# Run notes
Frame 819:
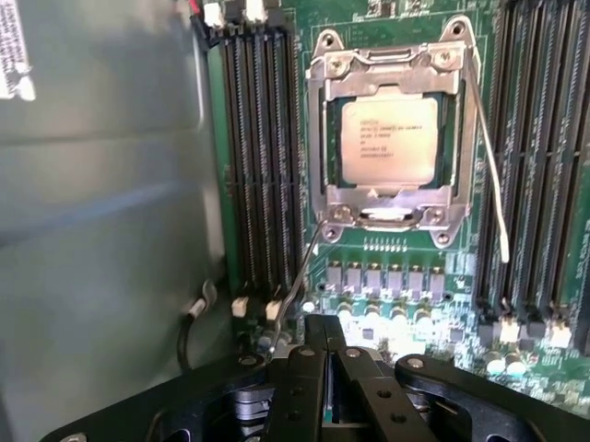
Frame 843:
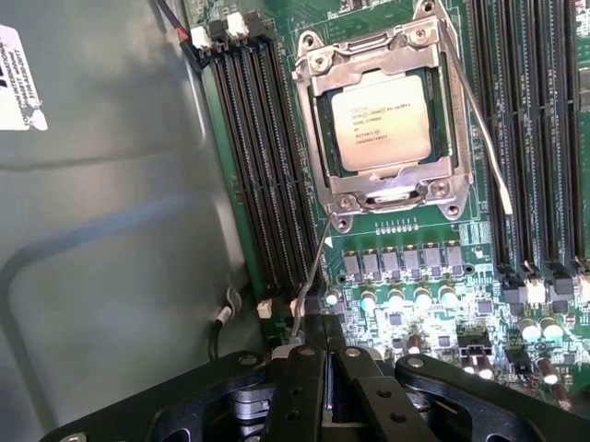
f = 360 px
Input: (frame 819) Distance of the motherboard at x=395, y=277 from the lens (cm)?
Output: 18.4 centimeters.
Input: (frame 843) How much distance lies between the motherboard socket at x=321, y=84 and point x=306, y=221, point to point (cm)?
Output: 7.1 centimeters.
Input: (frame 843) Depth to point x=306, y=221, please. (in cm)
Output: 20.0 centimeters.
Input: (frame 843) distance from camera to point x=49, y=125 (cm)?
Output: 11.4 centimeters.
